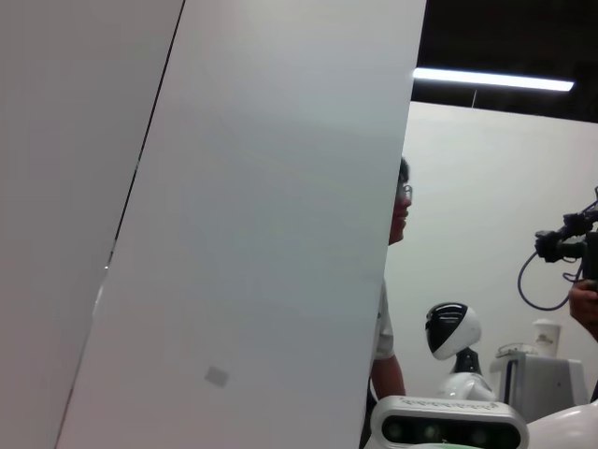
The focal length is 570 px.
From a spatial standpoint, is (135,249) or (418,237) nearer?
(135,249)

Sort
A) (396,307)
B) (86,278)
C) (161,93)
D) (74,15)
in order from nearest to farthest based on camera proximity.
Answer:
(74,15)
(86,278)
(161,93)
(396,307)

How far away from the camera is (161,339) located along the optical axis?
32.02 inches

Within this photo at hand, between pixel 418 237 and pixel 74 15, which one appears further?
pixel 418 237

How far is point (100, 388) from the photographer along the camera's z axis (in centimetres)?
80.2

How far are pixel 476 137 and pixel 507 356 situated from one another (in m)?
1.36

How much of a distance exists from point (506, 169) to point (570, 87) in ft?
4.14

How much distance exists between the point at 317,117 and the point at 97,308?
43.9 cm

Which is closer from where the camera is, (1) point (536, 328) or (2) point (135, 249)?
(2) point (135, 249)

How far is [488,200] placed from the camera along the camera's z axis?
110.08 inches

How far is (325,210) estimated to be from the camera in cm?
84.6

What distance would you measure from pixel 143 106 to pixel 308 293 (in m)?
0.39

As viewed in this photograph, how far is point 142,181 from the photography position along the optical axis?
890mm

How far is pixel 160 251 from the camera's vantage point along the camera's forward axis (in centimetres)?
85.2

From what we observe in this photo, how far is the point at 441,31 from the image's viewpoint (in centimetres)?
368.4

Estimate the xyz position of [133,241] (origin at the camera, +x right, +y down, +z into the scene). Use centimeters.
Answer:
(-24.1, 2.2, 86.1)

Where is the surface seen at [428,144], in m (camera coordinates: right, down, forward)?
(0.705, -0.430, 2.970)

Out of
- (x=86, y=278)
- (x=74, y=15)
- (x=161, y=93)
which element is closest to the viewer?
(x=74, y=15)

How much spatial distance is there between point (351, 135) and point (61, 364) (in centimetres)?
53.0

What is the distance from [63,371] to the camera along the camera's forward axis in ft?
2.56

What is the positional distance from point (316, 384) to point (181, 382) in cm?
18.6

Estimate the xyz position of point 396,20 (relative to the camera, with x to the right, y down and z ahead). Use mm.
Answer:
(169, -337, 934)

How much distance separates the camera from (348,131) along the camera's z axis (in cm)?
88.2
